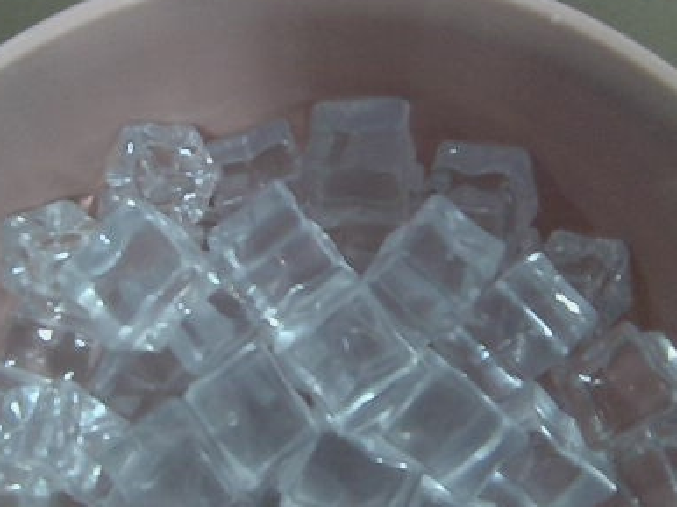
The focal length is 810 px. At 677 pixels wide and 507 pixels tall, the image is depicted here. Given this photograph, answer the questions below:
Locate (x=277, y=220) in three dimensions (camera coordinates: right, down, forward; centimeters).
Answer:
(-1.3, -0.7, 17.8)

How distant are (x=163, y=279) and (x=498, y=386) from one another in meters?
0.08

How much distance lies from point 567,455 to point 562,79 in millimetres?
81

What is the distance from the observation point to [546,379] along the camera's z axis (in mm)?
181

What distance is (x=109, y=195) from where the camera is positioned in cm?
18.0

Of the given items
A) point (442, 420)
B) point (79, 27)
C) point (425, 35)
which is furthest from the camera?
point (442, 420)

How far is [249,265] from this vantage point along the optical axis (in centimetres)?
17.7

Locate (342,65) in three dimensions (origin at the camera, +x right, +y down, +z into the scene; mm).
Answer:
(1, -40, 170)

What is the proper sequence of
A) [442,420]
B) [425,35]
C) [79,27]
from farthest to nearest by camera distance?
[442,420] > [425,35] > [79,27]

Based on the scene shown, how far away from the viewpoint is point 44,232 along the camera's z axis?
177mm

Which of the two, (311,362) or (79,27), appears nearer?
(79,27)

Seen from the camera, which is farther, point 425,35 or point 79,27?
point 425,35

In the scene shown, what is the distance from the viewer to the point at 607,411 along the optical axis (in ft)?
0.60

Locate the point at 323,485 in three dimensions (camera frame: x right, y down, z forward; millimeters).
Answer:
(-3, 49, 174)

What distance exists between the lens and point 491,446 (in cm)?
17.9

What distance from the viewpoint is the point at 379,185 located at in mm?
183

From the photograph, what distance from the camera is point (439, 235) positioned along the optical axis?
179mm

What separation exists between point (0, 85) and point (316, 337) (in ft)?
0.27

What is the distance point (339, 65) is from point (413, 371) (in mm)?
67

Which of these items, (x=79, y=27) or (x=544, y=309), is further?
(x=544, y=309)

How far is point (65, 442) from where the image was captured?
0.17 meters

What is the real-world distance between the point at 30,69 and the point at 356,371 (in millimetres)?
90
